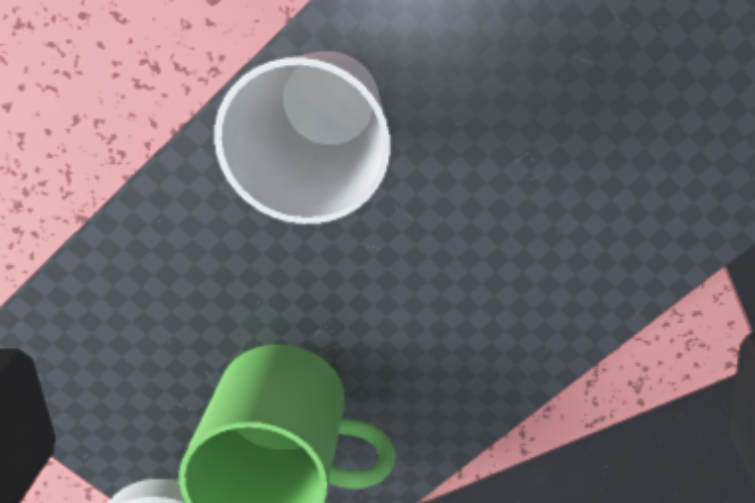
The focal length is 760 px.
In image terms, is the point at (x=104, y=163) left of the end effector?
Yes

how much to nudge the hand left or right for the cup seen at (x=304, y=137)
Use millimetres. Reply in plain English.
The lateral offset of the cup seen at (x=304, y=137) from the gripper fingertips is 83mm to the left.

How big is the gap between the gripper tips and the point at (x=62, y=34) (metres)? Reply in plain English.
Right now, the point at (x=62, y=34) is 0.408m from the gripper tips.

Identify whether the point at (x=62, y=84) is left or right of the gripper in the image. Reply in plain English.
The side of the gripper that the point at (x=62, y=84) is on is the left.

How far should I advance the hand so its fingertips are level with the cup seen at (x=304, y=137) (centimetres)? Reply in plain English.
Along where the gripper points, the separation between its tips and the cup seen at (x=304, y=137) is 33.6cm.

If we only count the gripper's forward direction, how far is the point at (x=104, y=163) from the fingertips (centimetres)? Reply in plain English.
Moving straight along its axis, the tool tip reaches the level of the point at (x=104, y=163) after 34.1cm.

